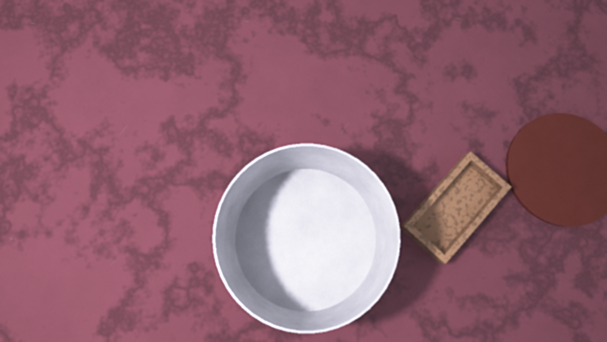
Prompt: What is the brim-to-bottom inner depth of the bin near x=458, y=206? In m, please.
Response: 0.012 meters

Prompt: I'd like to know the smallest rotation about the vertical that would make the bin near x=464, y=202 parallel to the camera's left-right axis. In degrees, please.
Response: 47°

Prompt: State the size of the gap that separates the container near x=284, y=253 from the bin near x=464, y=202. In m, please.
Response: 0.020 meters

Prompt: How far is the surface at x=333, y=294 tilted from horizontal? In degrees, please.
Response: 0°

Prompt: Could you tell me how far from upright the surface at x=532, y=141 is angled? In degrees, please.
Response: 90°

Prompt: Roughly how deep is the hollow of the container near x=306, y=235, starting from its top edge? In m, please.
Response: 0.069 meters

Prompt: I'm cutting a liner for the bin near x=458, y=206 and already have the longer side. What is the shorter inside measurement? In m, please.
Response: 0.034 meters

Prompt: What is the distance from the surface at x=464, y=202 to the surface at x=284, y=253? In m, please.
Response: 0.157 meters

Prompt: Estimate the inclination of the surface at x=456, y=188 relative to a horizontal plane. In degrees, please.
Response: 0°

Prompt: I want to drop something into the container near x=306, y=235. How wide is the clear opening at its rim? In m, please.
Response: 0.124 meters

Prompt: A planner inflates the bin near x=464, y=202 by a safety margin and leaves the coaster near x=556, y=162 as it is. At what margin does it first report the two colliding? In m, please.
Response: 0.007 meters

